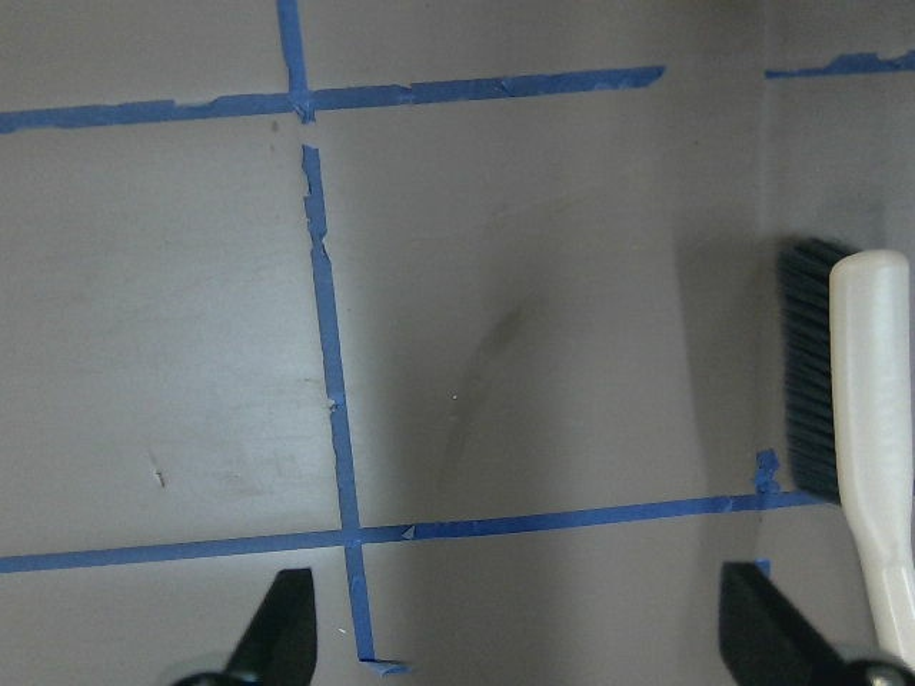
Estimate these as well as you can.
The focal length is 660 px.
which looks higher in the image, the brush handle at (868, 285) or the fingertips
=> the brush handle at (868, 285)
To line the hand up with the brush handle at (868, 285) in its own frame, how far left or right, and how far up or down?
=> right 7.0 in, then up 2.7 in
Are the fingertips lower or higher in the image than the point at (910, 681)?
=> higher
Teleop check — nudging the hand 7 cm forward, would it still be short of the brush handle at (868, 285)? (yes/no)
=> yes
